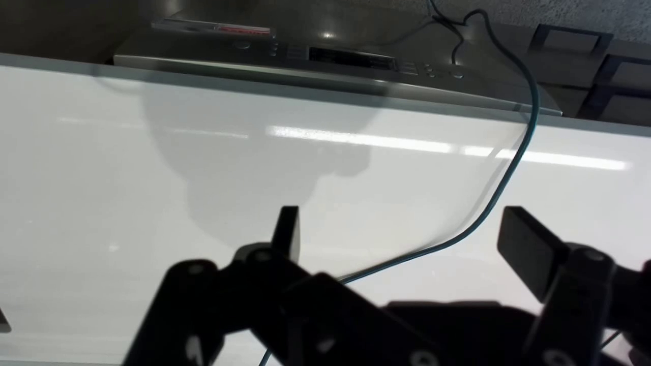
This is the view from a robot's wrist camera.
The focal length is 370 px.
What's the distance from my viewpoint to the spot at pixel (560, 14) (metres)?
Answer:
Roughly 1.18 metres
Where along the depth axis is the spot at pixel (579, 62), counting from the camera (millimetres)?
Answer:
Roughly 845 millimetres
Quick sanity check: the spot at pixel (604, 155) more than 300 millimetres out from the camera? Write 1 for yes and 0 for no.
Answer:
1
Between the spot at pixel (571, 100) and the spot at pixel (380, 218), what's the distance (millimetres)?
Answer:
Roughly 367 millimetres
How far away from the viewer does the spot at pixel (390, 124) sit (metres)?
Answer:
Roughly 0.46 metres
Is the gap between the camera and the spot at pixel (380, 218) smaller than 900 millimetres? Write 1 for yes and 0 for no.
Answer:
1
